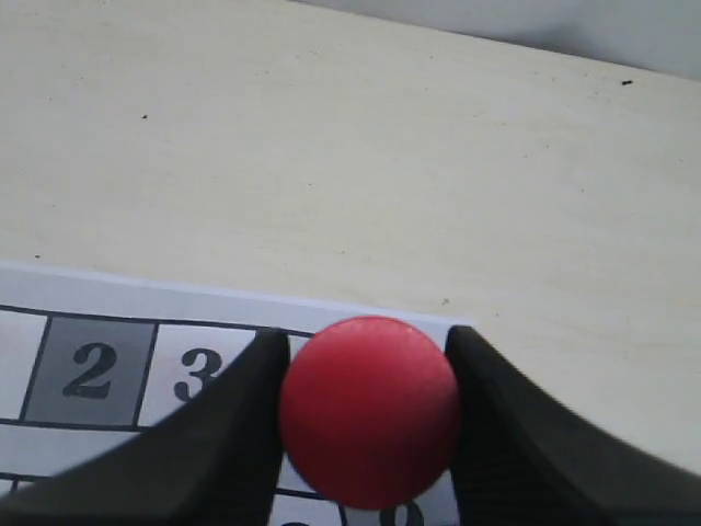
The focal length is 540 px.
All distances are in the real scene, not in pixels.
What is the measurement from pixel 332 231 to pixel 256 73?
10.1 centimetres

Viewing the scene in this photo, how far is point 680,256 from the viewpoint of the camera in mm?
298

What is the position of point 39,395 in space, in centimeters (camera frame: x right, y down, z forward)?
(-13.2, 6.6, 23.4)

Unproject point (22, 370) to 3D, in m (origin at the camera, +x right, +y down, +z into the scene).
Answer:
(-0.141, 0.056, 0.236)

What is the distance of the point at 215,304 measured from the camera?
0.255m

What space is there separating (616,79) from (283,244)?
0.229 m

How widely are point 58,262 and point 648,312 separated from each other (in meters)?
0.294

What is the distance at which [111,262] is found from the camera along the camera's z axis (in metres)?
0.256

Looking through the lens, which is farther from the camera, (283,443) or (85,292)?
(85,292)

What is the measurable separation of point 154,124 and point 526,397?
0.821 ft

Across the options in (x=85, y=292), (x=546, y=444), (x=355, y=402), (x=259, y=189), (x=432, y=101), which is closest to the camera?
(x=546, y=444)

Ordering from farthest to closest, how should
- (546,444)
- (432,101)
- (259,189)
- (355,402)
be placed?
(432,101) → (259,189) → (355,402) → (546,444)

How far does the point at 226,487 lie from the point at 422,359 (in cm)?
4.6

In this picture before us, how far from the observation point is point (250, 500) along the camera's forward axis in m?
0.082

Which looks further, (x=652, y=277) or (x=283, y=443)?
(x=652, y=277)

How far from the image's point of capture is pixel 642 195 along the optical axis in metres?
0.308

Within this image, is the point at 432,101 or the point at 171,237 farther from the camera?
the point at 432,101

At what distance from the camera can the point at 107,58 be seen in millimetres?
291

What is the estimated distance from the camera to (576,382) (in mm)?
266

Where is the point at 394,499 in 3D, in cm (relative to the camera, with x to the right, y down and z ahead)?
(0.8, 4.5, 9.6)

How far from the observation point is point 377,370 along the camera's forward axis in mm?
99

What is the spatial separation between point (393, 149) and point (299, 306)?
0.101m

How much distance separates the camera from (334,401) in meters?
0.097
